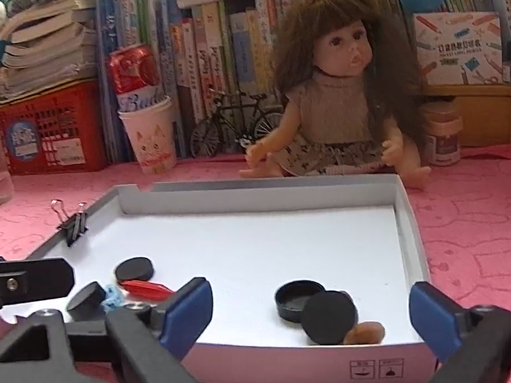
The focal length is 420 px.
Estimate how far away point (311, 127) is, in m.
0.498
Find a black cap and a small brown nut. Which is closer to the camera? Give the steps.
Black cap: at (299, 297), depth: about 26.3 cm
Small brown nut: at (366, 333), depth: about 22.2 cm
Compare the depths: 22.2 < 26.3
Closer: small brown nut
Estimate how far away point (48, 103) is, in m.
0.586
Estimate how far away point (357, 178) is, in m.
0.397
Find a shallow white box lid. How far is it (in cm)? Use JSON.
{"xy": [409, 221], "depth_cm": 31.2}
